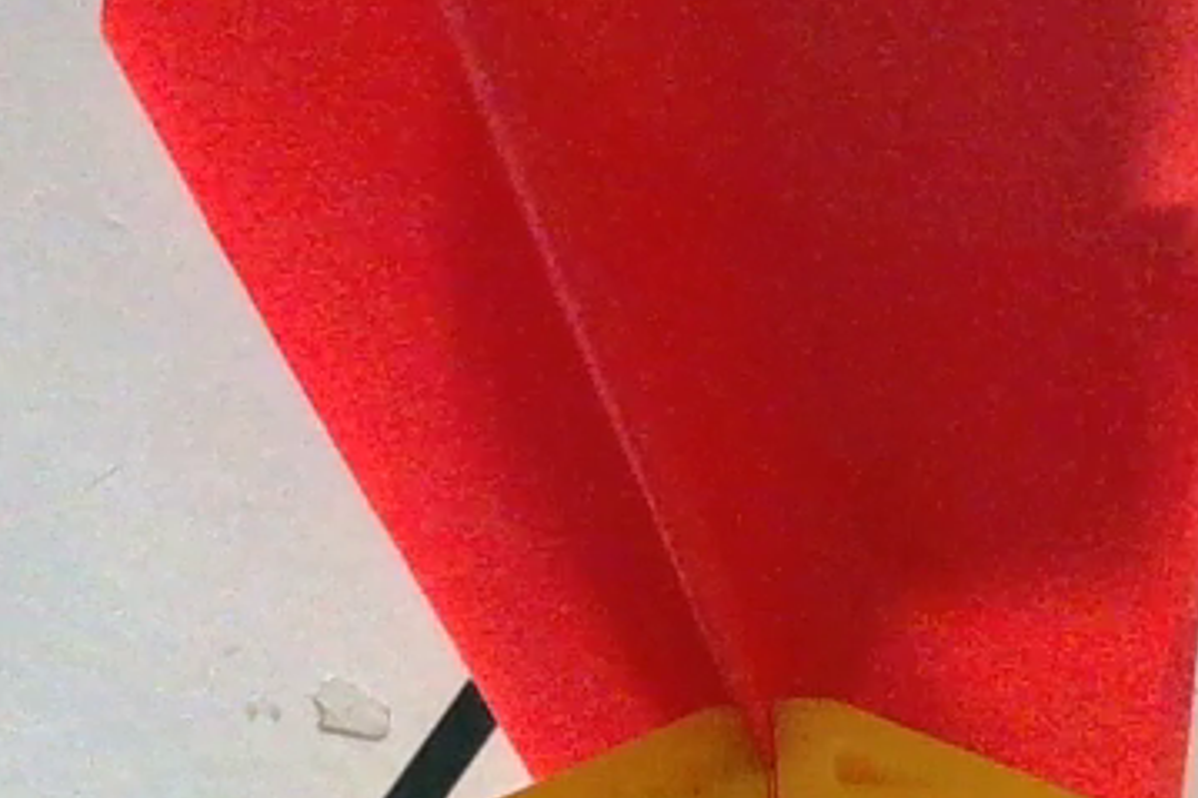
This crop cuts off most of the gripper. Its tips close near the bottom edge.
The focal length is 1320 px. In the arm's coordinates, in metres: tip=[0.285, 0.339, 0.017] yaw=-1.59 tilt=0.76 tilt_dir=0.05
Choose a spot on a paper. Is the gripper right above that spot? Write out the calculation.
Paper: pixel (775, 45)
Spot straight below the gripper: (774, 769)
Gap right in the image: about 0.002 m
Gap up in the image: about 0.056 m
Image right, in the arm's axes = (cos(yaw), sin(yaw)) = (cos(-1.59), sin(-1.59)) = (-0.019, -1.000)
Image up, in the arm's axes = (-sin(yaw), cos(yaw)) = (1.000, -0.019)
Move = gap right * image right + gap up * image up = 0.002 * (-0.019, -1.000) + 0.056 * (1.000, -0.019) = (0.056, -0.003) m
Goal = tip + move = (0.285, 0.339) + (0.056, -0.003) = (0.341, 0.336) m
Distance to move = sqrt(0.056^2 + (-0.003)^2) = 0.056 m
Lined up (within 0.02 m)? 0.056 >= 0.02, so no
